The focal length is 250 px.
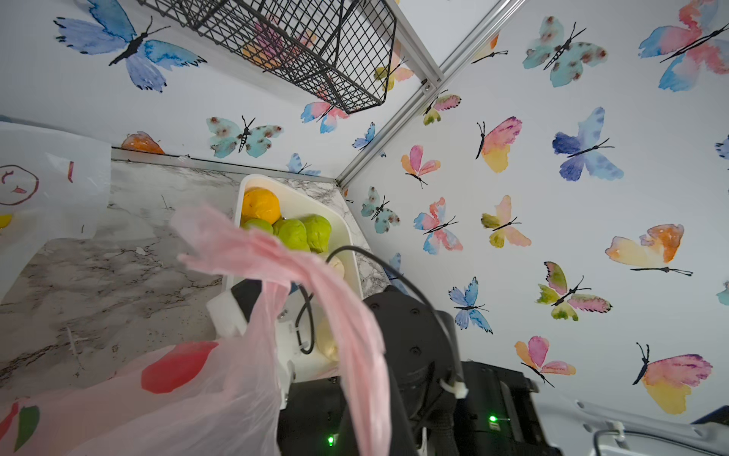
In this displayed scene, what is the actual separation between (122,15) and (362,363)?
0.438 m

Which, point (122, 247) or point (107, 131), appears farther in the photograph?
point (107, 131)

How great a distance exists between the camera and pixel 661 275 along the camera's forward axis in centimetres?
49.7

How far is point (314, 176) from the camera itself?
747 mm

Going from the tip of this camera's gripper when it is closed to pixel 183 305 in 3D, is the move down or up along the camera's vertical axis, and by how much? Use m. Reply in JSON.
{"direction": "down", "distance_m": 0.040}

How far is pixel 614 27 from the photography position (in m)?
0.502

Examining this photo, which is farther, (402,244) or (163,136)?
(402,244)

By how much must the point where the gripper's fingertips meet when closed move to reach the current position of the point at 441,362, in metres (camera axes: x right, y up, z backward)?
(0.039, -0.014, -0.040)

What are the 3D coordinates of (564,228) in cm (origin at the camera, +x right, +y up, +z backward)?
(44.0, 0.8, -57.1)

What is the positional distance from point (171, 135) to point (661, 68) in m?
0.889

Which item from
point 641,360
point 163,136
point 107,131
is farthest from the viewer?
point 641,360

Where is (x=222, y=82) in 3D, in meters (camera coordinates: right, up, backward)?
(-0.233, 0.225, -0.409)

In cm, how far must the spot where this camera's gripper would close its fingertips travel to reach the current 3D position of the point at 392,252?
71.3

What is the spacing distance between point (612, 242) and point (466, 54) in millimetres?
513

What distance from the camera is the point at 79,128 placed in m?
0.352

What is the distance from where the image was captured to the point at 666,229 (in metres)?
0.488

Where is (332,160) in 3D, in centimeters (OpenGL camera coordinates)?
(-10.5, 19.8, -75.3)

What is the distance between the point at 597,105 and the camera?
0.525m

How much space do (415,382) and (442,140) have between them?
2.188ft

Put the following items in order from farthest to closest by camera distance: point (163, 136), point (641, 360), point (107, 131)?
1. point (641, 360)
2. point (163, 136)
3. point (107, 131)

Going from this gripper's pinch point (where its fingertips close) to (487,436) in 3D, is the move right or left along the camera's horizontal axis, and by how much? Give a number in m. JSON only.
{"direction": "right", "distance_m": 0.077}

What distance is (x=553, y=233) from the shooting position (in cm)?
58.3

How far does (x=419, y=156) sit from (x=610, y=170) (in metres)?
0.415

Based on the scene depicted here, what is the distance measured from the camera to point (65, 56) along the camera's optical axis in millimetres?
291

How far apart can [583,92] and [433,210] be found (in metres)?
0.392

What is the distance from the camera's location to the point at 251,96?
0.456 metres

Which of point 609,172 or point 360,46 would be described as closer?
point 360,46
